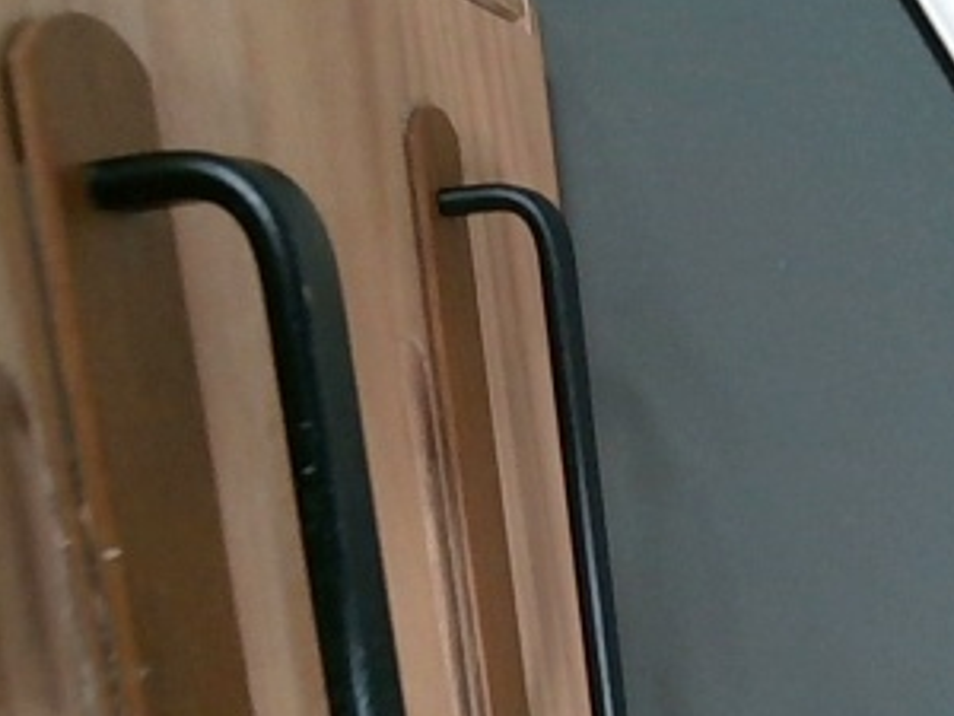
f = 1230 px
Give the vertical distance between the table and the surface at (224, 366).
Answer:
0.252 m
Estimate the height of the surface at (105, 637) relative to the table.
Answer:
0.291 m
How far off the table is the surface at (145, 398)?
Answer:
0.274 m
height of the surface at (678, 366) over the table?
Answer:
0.000 m
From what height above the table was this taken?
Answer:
0.440 m
